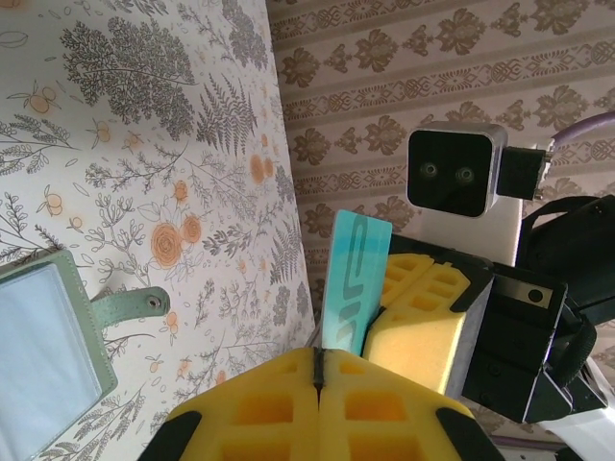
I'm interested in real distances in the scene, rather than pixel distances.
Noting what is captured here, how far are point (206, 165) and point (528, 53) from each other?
1.673 ft

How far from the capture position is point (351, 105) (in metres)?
0.658

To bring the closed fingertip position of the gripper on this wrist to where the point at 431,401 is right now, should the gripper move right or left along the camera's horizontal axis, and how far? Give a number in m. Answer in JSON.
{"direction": "right", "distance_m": 0.019}

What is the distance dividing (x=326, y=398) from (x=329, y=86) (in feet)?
2.171

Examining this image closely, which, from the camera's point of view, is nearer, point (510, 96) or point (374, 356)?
point (374, 356)

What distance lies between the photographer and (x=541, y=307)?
170mm

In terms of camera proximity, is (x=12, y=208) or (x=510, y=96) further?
(x=510, y=96)

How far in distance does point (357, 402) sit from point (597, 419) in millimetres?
324

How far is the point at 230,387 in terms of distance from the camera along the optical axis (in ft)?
0.234

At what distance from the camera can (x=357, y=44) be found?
0.633 metres

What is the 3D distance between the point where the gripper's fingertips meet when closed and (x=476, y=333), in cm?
9.4

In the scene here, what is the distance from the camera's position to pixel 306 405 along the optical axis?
0.212 feet

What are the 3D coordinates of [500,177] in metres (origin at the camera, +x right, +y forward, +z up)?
(0.089, 0.175, 0.025)

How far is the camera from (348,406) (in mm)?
68

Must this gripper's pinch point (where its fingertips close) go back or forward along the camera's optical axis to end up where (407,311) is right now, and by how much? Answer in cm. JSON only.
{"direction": "forward", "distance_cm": 4.3}

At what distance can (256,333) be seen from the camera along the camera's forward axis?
0.478 metres

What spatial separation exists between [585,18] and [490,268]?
0.574 metres

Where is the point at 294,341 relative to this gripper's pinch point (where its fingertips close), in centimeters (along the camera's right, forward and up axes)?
(-2.8, 50.3, -14.2)

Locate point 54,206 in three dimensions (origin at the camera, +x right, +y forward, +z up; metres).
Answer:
(-0.162, 0.234, 0.015)

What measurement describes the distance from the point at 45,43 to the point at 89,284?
0.521 feet

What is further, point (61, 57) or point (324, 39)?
point (324, 39)

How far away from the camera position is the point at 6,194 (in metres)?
0.208

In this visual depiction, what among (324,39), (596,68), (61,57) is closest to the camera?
(61,57)

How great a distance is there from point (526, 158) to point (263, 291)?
39.5cm

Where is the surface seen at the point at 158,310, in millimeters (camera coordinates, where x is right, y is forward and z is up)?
(-108, 263, -56)

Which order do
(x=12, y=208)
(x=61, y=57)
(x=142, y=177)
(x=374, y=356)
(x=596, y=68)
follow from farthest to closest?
(x=596, y=68) → (x=142, y=177) → (x=61, y=57) → (x=12, y=208) → (x=374, y=356)

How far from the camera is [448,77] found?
602 millimetres
